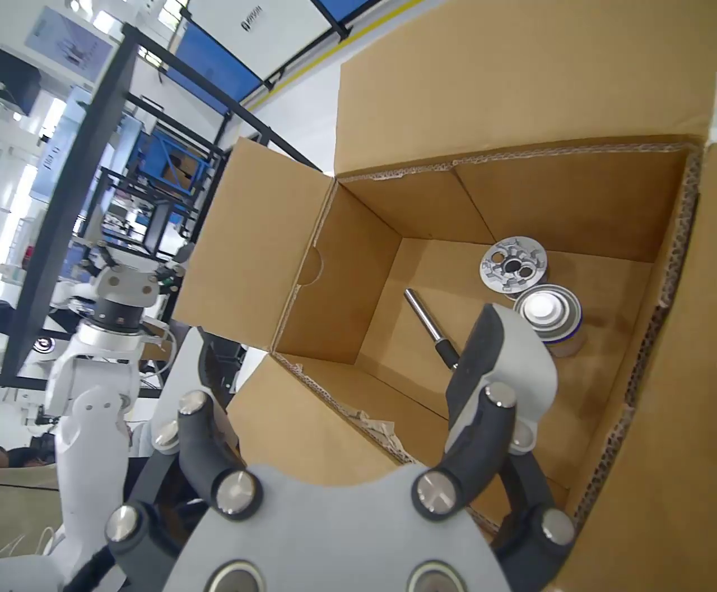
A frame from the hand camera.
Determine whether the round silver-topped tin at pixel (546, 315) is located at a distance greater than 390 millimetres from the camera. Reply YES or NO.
NO

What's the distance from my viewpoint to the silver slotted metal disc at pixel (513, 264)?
around 258 millimetres

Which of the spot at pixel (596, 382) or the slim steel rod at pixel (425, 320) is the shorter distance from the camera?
the spot at pixel (596, 382)

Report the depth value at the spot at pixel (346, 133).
around 301 millimetres

